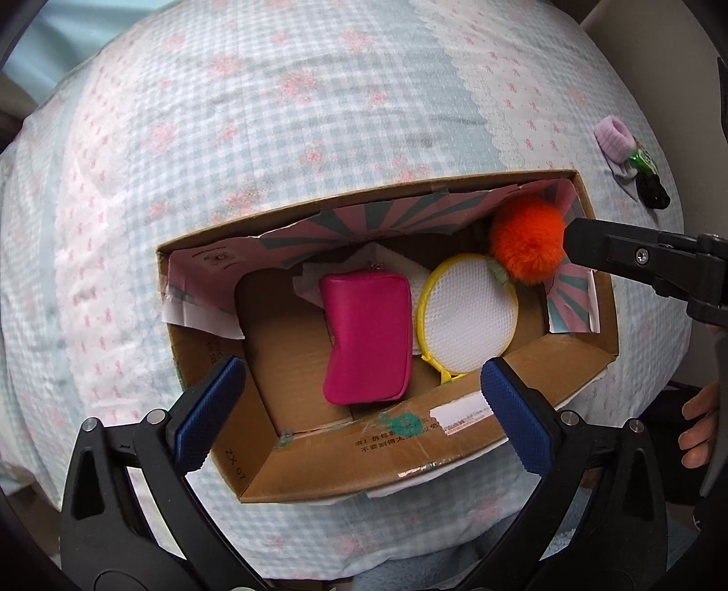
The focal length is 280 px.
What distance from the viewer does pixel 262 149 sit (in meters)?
0.242

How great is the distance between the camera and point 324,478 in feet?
0.479

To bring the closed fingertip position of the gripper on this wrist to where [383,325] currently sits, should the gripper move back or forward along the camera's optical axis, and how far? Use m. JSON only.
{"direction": "forward", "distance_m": 0.067}

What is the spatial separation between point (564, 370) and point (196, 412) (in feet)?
0.807

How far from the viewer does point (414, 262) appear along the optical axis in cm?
23.8

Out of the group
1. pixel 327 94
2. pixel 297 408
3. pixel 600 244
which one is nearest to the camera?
pixel 600 244

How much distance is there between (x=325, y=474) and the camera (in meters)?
0.150

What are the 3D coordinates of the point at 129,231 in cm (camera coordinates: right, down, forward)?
(-25.8, -5.2, 22.4)

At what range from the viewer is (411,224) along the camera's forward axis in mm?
215

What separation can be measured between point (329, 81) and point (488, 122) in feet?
0.616

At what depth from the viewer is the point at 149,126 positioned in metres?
0.231

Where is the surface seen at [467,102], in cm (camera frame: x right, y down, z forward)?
(12.0, -20.6, 26.7)

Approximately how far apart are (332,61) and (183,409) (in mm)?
349

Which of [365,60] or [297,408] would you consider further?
[365,60]

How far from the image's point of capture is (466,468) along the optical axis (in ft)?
0.778

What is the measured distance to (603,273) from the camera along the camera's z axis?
0.549 ft

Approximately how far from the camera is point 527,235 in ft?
0.621

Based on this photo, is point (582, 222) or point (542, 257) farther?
point (542, 257)

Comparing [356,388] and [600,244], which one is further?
[356,388]

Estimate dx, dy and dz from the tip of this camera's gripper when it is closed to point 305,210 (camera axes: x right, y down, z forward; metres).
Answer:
(-0.033, -0.072, 0.020)

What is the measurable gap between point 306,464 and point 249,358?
105 millimetres

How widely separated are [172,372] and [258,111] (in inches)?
11.17

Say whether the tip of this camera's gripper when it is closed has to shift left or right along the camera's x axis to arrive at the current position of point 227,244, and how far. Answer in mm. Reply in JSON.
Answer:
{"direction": "left", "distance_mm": 84}

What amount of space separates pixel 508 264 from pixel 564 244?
112 millimetres

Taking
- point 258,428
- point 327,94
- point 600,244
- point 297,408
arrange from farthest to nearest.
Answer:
point 327,94, point 297,408, point 258,428, point 600,244

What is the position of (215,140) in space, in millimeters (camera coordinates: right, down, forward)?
(-156, -145, 238)

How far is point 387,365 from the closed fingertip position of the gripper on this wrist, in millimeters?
77
